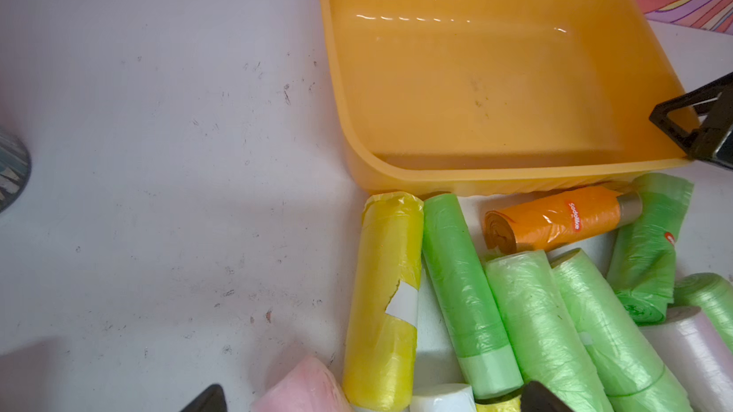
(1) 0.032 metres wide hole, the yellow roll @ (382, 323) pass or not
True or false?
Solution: False.
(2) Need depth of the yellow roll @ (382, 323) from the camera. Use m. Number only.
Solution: 0.200
